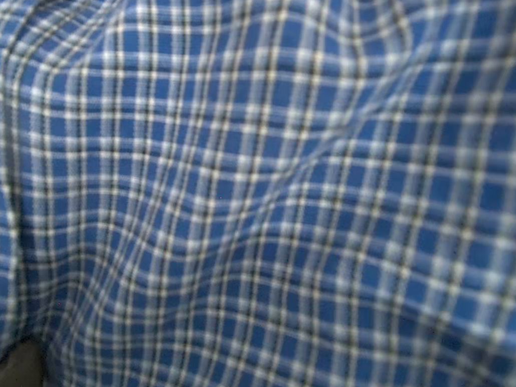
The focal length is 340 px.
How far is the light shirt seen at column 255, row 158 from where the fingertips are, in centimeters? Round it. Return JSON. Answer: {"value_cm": 5}
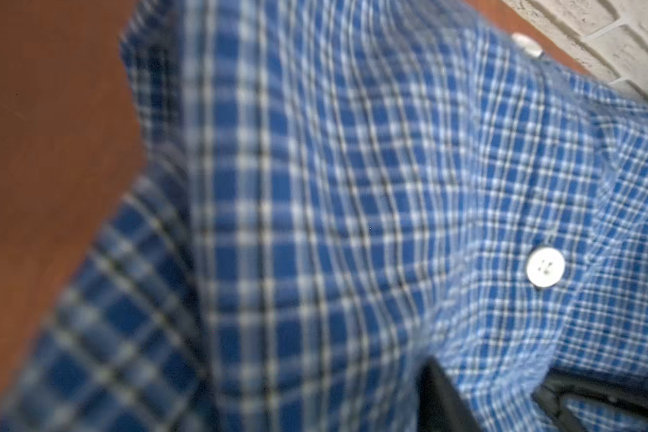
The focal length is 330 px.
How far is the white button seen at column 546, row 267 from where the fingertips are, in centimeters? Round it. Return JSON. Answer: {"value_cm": 8}
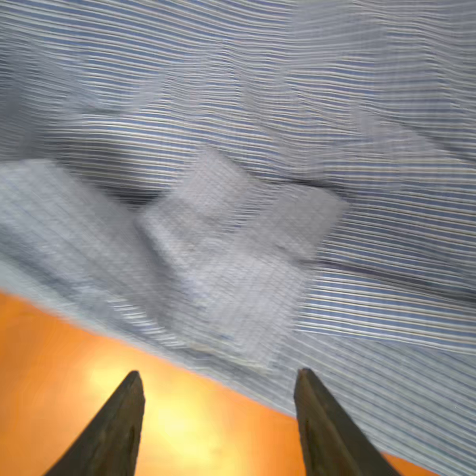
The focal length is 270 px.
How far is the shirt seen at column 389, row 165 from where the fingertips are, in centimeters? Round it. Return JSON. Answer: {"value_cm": 23}
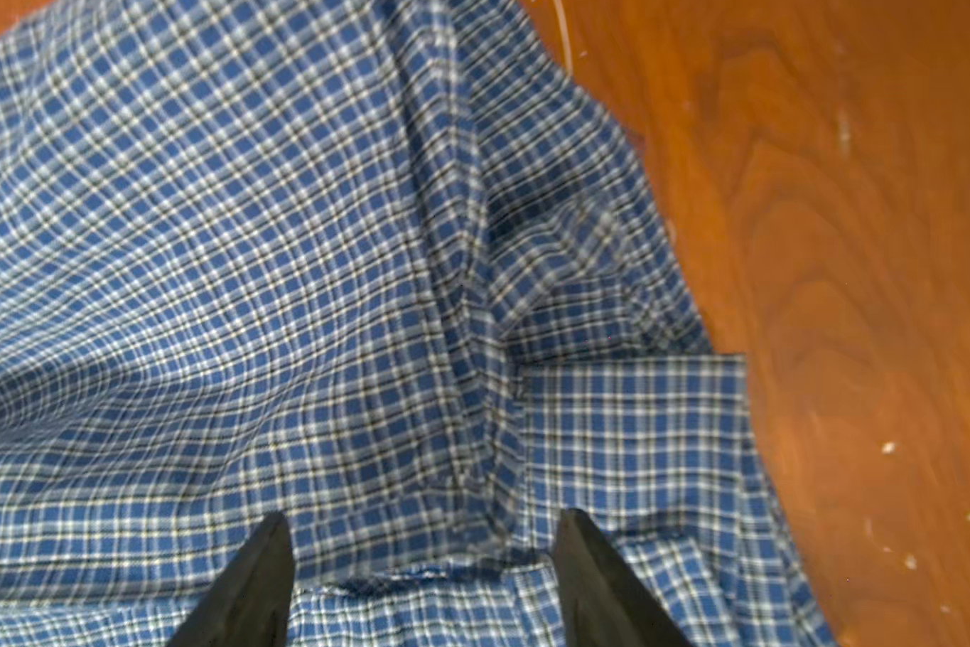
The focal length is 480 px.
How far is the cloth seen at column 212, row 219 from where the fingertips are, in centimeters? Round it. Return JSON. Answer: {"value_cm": 9}
